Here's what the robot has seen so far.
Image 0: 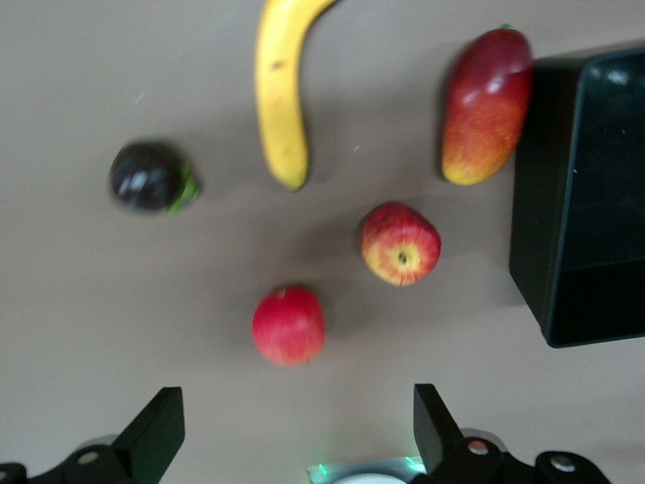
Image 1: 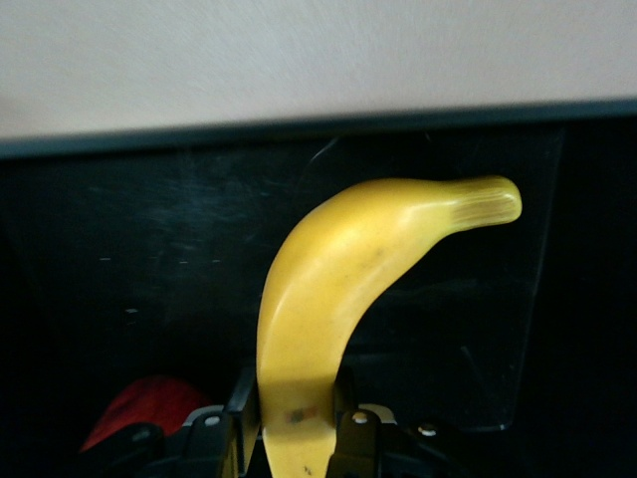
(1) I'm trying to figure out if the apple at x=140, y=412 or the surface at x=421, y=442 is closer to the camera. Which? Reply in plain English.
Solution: Going with the surface at x=421, y=442.
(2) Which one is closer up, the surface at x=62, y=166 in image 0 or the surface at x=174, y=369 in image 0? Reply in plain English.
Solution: Closer: the surface at x=62, y=166 in image 0
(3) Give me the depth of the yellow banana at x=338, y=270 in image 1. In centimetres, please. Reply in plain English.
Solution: 12.9cm, roughly.
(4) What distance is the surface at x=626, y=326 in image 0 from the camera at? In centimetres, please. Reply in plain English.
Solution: I'd estimate 34.8cm.
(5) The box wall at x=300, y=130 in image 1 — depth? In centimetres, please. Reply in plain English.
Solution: Its depth is about 19.2cm.
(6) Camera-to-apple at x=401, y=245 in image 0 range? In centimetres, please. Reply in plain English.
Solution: The camera is 34.0cm from the apple at x=401, y=245 in image 0.
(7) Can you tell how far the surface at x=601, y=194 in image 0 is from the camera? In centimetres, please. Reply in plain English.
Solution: Roughly 38.5cm.
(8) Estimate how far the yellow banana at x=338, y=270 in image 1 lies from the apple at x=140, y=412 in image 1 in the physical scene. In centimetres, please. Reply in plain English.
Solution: Around 16.3cm.
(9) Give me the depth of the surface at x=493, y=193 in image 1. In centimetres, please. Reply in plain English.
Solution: That's 14.3cm.
